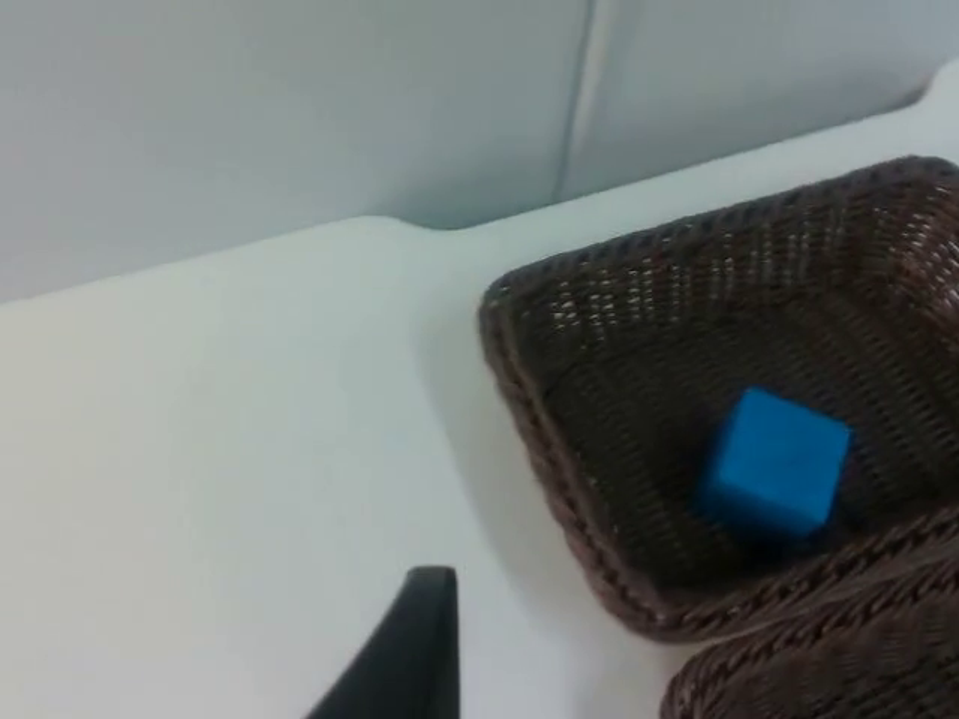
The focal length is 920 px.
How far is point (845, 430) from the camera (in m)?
0.416
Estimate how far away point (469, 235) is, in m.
0.545
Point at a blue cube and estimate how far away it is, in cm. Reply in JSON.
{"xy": [778, 463], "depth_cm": 40.7}
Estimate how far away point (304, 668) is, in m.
0.416
